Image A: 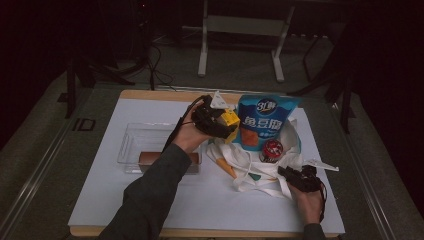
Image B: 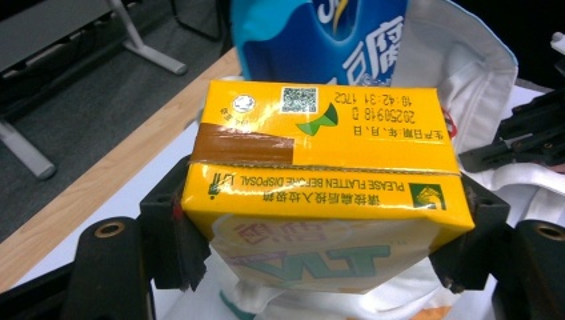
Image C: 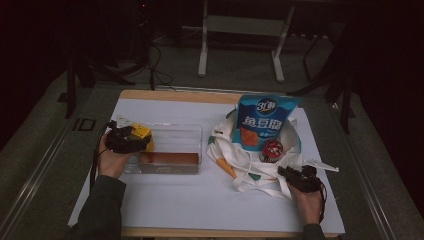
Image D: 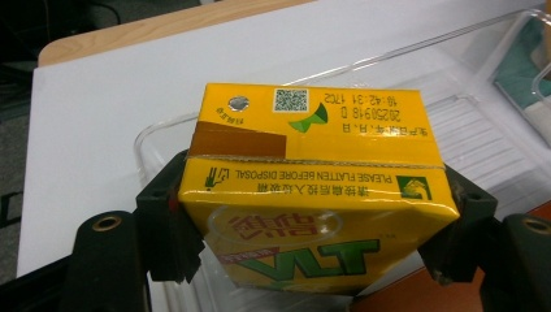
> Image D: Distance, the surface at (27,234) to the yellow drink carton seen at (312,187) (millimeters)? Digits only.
218
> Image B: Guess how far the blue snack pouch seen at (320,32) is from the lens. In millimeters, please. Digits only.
160
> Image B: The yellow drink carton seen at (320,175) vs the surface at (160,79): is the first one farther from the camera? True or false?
false
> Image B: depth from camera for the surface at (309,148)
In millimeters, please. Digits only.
75
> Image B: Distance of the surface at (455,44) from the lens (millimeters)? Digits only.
265
